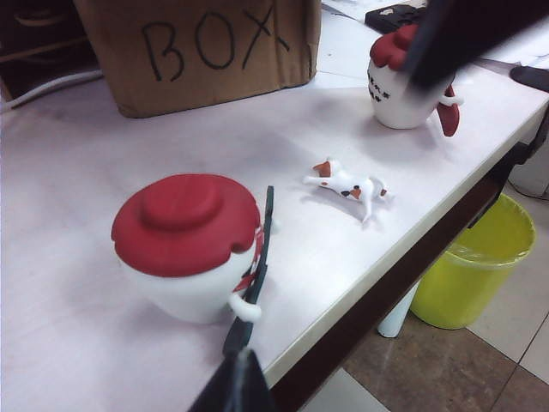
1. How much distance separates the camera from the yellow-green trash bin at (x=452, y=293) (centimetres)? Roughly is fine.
Roughly 85 centimeters.
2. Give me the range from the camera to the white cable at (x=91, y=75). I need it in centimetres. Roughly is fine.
Roughly 40 centimeters.
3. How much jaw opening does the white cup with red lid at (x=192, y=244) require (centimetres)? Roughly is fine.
Roughly 6 centimeters.
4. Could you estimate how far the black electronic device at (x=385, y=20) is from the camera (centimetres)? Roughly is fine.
Roughly 47 centimeters.
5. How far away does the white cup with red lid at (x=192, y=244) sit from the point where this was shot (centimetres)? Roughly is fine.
Roughly 16 centimeters.
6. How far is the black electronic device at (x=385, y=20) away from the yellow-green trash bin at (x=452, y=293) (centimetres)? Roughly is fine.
Roughly 61 centimeters.
